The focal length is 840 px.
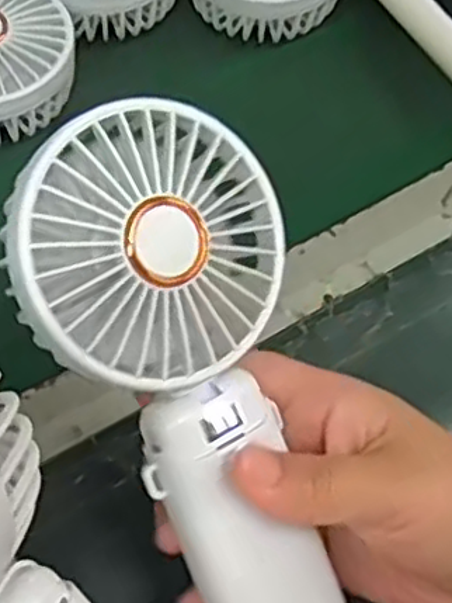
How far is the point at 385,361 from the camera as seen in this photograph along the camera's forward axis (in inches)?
15.28

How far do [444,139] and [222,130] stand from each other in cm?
22.5

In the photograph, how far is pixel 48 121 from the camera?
0.410 metres

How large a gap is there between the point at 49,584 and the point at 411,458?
0.116 meters

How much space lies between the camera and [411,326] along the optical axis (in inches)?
15.54

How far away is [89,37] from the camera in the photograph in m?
0.433

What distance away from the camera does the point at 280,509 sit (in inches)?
10.20

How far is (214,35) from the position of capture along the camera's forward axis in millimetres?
460

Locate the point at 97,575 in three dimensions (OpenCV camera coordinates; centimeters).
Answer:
(-6.2, 13.0, 39.8)

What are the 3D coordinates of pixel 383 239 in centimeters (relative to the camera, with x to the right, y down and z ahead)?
(7.7, -3.1, 42.2)

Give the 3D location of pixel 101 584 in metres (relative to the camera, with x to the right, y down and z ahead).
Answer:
(-0.060, 0.134, 0.398)

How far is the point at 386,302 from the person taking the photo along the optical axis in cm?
39.8

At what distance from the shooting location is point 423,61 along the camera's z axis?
46.0cm

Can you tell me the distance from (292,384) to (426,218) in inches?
6.95

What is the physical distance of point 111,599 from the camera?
39.8 cm

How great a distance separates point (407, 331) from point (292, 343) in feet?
0.179
